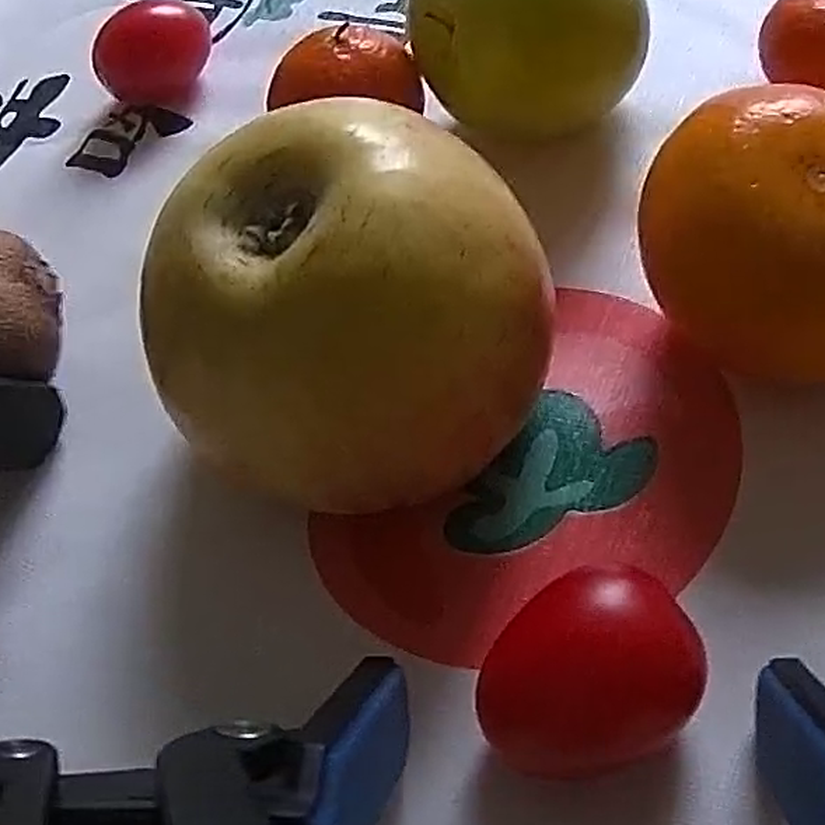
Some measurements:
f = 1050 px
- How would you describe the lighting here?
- Dim, with soft shadows.
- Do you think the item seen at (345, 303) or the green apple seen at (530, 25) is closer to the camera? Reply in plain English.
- The item seen at (345, 303), by the look of it.
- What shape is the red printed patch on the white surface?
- The red printed patch is round.
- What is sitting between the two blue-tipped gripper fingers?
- A small red tomato is between the gripper fingers.
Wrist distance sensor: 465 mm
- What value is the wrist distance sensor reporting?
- The wrist distance sensor is reporting 465 mm.
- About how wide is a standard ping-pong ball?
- A standard ping-pong ball is about 40 millimetres across.
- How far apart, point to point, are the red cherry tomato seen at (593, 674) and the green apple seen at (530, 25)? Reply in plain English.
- About 14.0 centimeters apart.
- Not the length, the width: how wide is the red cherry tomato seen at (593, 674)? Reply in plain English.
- Looks like 3.4 centimeters.
